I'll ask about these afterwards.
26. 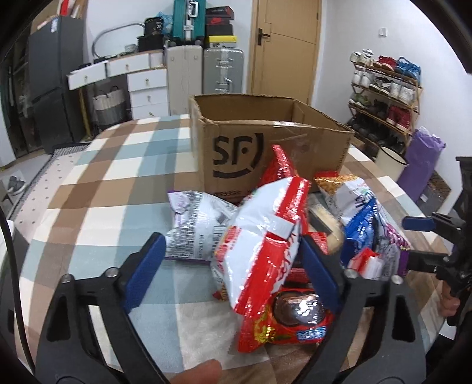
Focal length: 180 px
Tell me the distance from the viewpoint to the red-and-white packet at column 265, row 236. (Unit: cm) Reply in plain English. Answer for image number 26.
About 10.7 cm from the camera.
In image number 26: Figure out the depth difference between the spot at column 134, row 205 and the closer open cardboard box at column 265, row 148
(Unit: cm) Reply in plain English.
3.8 cm behind.
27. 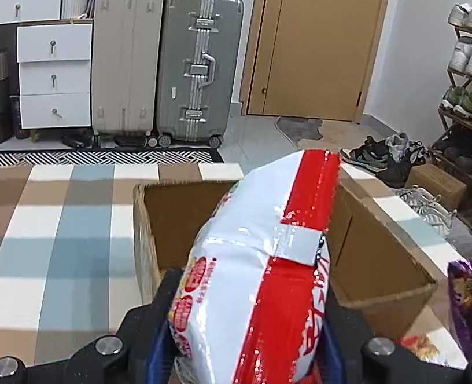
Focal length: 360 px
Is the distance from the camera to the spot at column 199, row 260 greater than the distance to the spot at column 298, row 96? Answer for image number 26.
No.
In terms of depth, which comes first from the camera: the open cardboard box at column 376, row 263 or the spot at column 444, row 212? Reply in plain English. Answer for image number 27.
It looks like the open cardboard box at column 376, row 263 is nearer.
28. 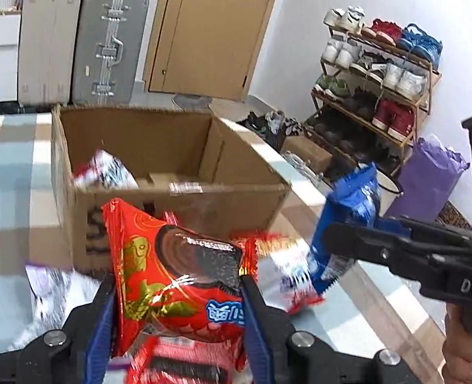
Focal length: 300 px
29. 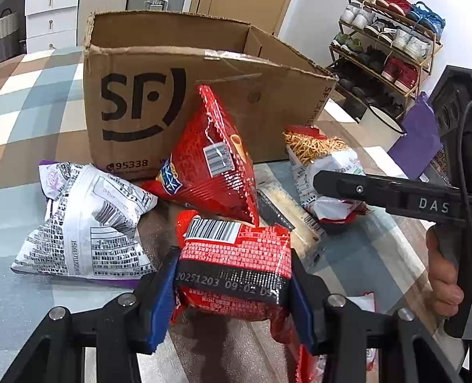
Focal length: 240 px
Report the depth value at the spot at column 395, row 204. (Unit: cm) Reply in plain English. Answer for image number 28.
158.0 cm, roughly.
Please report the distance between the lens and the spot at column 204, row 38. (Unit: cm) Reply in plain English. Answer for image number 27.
That's 173.5 cm.
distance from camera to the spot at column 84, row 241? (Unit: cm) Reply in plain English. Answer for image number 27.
43.3 cm from the camera.
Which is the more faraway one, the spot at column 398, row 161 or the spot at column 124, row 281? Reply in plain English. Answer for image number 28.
The spot at column 398, row 161 is further.
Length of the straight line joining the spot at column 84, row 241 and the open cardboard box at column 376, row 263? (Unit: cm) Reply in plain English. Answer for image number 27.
Straight line: 35.2 cm.
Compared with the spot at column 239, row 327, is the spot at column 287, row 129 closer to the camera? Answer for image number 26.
No.
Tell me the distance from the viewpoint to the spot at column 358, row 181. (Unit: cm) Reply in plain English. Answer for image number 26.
Looks like 22.2 cm.
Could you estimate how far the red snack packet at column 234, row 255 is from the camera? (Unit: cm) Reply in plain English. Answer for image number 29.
Around 9.7 cm.
